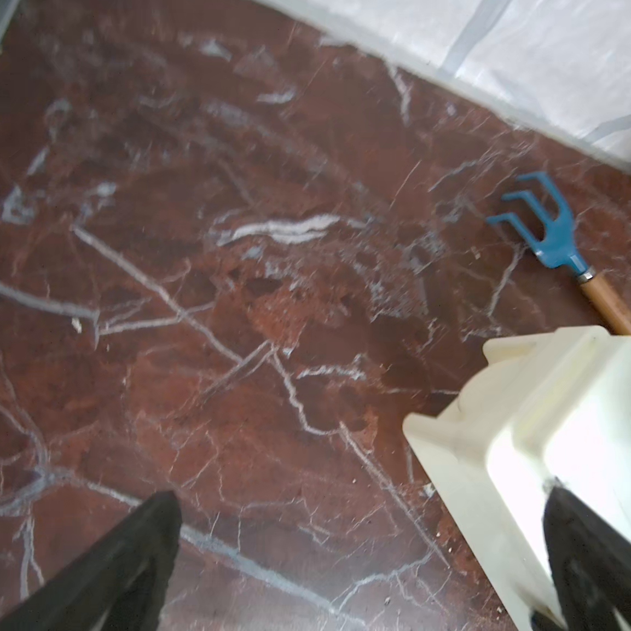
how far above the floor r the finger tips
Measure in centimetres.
19 centimetres.
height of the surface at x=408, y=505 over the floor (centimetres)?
0 centimetres.
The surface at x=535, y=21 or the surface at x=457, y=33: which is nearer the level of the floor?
The surface at x=457, y=33.
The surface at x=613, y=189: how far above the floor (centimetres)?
0 centimetres.
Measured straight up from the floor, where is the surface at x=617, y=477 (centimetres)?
17 centimetres.
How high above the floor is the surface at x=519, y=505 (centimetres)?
16 centimetres.
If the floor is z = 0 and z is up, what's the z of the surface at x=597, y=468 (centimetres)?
17 centimetres.
